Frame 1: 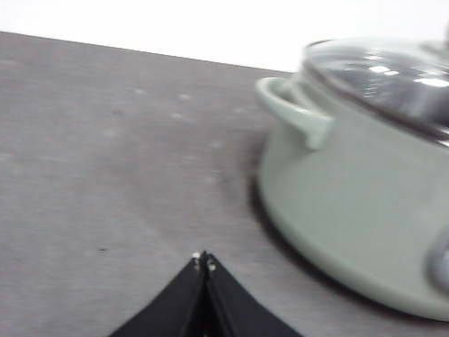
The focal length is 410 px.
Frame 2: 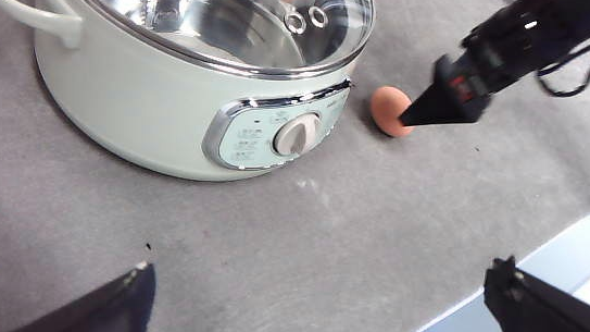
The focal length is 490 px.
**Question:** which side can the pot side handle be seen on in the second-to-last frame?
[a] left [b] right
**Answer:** b

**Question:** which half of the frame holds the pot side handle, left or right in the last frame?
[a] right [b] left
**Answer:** b

